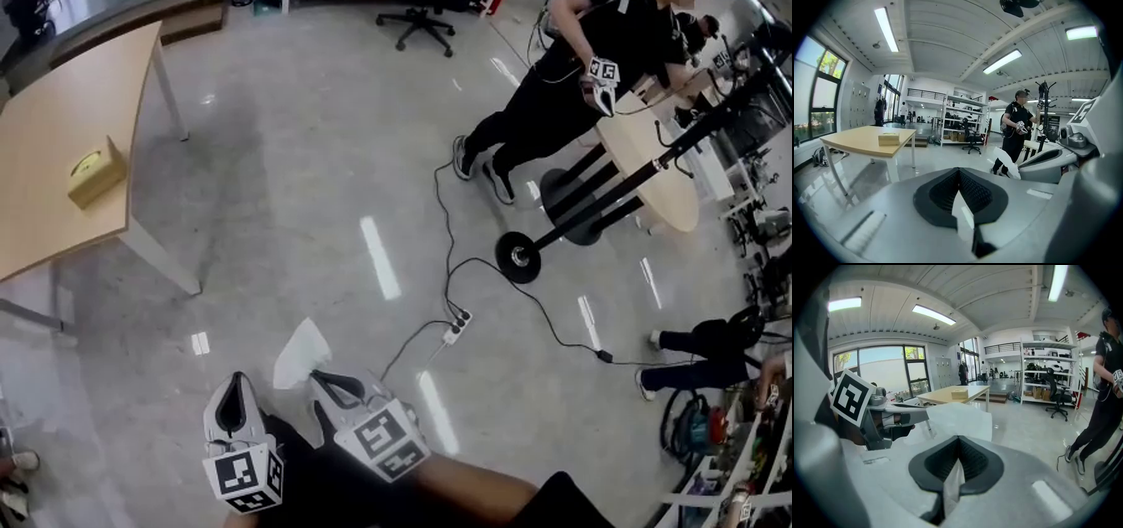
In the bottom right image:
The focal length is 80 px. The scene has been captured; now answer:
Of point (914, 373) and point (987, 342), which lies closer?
point (914, 373)

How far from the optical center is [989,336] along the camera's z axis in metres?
4.384

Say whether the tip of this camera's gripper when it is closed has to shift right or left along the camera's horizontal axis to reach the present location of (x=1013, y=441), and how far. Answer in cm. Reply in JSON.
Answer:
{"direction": "right", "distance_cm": 83.9}

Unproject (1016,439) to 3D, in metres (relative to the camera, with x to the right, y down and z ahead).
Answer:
(0.897, 0.657, 0.985)

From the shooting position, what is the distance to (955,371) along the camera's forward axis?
13.987 ft

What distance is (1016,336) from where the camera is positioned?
3395 millimetres

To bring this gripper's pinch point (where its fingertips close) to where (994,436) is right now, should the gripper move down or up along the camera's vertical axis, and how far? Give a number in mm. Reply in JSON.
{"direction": "down", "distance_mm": 584}

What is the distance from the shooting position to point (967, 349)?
4.970m

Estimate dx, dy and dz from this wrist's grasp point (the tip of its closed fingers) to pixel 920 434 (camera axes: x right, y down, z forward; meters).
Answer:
(-0.765, 0.675, 1.253)

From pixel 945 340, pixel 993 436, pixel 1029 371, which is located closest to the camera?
pixel 993 436

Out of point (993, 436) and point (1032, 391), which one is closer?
point (993, 436)

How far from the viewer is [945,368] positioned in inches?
122.86

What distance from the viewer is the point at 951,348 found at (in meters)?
3.820

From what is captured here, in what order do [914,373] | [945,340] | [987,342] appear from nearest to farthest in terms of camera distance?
[914,373]
[945,340]
[987,342]

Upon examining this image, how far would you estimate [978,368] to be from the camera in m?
5.696

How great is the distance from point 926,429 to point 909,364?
99.57 inches

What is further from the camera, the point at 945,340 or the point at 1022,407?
the point at 945,340

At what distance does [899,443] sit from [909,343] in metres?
3.219

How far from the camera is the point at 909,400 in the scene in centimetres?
259.8

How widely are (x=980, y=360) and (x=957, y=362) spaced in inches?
84.67

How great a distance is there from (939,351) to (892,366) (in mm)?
2072

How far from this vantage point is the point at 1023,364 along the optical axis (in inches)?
65.96

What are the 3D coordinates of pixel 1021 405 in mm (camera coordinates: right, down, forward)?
(1821, 225, 1937)

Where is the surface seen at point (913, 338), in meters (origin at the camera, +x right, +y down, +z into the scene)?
(-1.648, -2.145, 2.158)

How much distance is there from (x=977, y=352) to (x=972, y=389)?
5.493 metres

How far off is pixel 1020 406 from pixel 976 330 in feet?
10.186

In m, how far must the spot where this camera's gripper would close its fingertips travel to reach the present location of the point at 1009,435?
1.430
